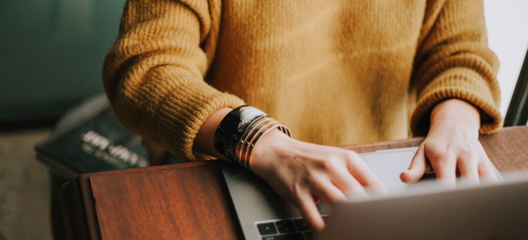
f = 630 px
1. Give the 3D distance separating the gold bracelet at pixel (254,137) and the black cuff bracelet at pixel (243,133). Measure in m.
0.012m
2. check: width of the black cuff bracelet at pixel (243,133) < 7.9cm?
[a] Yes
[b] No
a
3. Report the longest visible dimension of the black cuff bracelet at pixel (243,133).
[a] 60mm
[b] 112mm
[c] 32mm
a
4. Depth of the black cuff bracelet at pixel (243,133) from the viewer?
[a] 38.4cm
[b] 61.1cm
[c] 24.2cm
b
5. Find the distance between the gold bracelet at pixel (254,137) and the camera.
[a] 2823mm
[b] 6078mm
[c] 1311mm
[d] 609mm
d
